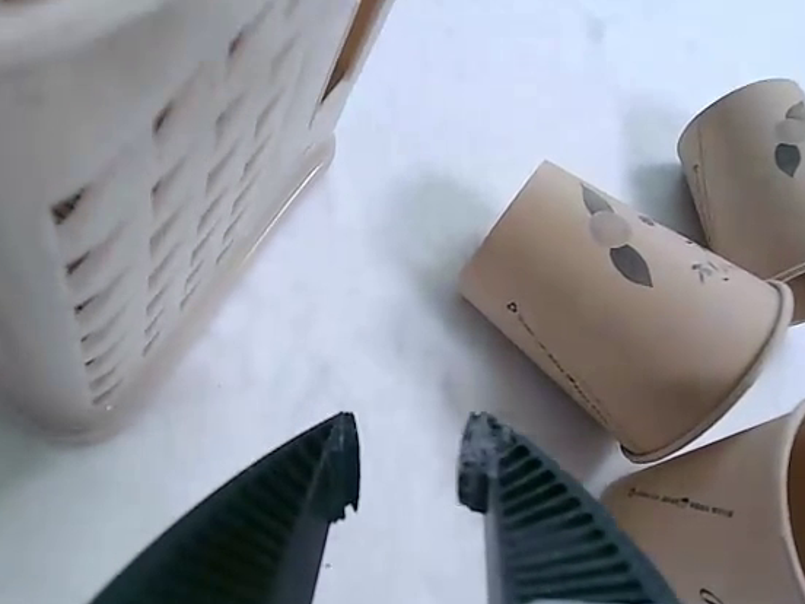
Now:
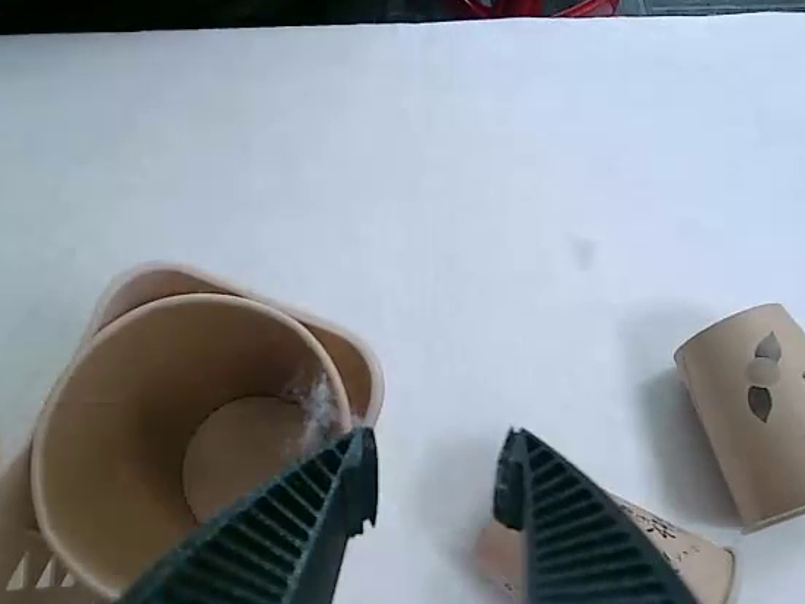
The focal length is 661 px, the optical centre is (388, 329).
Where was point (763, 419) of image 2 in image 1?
[790, 174]
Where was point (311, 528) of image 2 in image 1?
on the gripper
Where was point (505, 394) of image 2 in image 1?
[496, 147]
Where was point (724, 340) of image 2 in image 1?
[749, 105]
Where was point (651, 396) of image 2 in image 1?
[638, 196]
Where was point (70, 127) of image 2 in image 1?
out of view
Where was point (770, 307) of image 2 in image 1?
[794, 88]
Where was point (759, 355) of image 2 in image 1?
[789, 116]
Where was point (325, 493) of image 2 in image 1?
on the gripper
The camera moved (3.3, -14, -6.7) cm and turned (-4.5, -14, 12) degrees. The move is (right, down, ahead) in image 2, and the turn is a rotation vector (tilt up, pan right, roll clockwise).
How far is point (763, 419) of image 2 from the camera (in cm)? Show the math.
Same point in image 1: (790, 174)
Lens distortion: small
Without the rotation = (790, 174) rotated by (4.5, 14, -12) degrees = (1011, -41)
Parallax in y = -41 − 419 = -460 px
Pixels from centre = -41 − 329 = -370 px
Depth = (focal length × move down − pixels from centre × move ahead) ÷ parallax = (661 × (-14) − (-370) × (-6.7)) ÷ (-460) = (-9254 − 2479) ÷ (-460) = -11733 ÷ (-460) = 25.5 cm
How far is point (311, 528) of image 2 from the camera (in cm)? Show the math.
Same point in image 1: it moves with the camera, so can't triangulate
Depth by eye ≈ 10.3 cm
